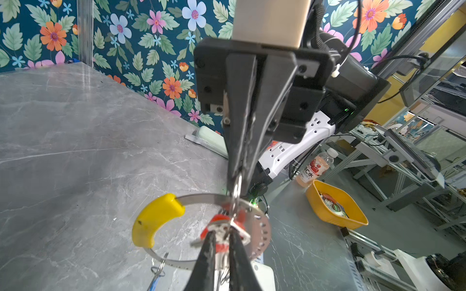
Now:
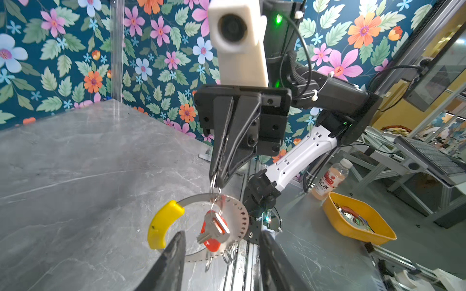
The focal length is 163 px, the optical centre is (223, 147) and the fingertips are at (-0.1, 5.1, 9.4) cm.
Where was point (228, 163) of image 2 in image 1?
[256, 156]
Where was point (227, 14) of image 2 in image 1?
out of view
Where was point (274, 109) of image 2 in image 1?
[303, 81]
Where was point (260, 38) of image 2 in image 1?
out of view
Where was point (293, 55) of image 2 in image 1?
[320, 12]
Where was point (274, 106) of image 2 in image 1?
[304, 77]
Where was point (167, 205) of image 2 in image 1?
[161, 199]
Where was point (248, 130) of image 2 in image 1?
[279, 107]
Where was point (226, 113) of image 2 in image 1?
[248, 79]
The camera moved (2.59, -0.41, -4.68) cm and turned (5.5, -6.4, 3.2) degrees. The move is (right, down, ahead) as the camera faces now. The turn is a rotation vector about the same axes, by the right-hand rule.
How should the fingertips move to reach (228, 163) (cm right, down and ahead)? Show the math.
Same point in image 1: (256, 156)
Lens distortion: small
Without the rotation = (256, 156) rotated by (-5.5, 6.4, -3.2) degrees = (277, 170)
Parallax in x = 277 - 228 = 49 px
Pixels from centre = 277 - 223 = 54 px
Depth = (focal length * move right - pixels from centre * move ahead) / parallax = (163 * 2.59 - 54 * (-4.68)) / 49 = (422.17 - (-252.72)) / 49 = 674.89 / 49 = 13.8 cm
Right of the camera = (x - centre x) * depth / focal length = (228 - 223) * 13.8 / 163 = 0.4 cm
Down from the camera = (y - centre y) * depth / focal length = (163 - 147) * 13.8 / 163 = 1.4 cm
From the fingertips = (right, down, depth) - fingertips = (0.4, 1.4, 13.8) - (-0.1, 5.1, 9.4) = (0.5, -3.7, 4.4) cm
Between the fingers? no
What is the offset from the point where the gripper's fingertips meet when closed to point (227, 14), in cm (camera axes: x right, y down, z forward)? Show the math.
Same point in image 1: out of view, so can't triangulate
Depth by eye: about 11.4 cm
Right of the camera: about 0.3 cm
Down from the camera: about -8.7 cm
From the fingertips = (right, down, depth) - fingertips = (0.3, -8.7, 11.4) - (-0.1, 5.1, 9.4) = (0.4, -13.8, 2.0) cm
Between the fingers? no
